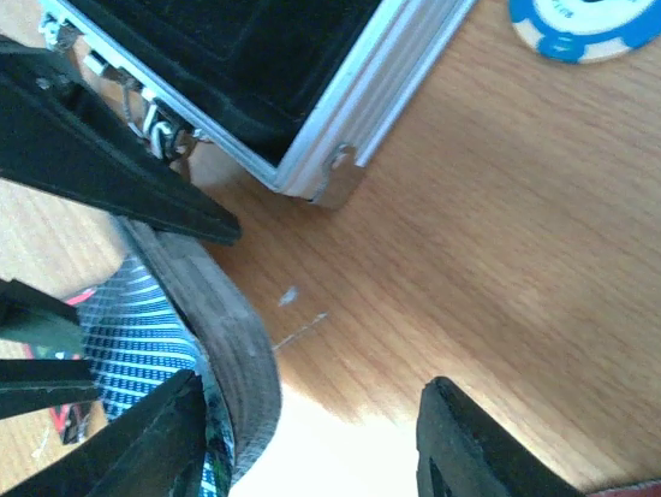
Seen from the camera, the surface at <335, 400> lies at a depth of 139 millimeters.
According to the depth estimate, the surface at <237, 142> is 124 millimeters from the camera.
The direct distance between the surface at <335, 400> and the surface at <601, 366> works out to 69 millimeters.
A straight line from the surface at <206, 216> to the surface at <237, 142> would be 23 millimeters long.
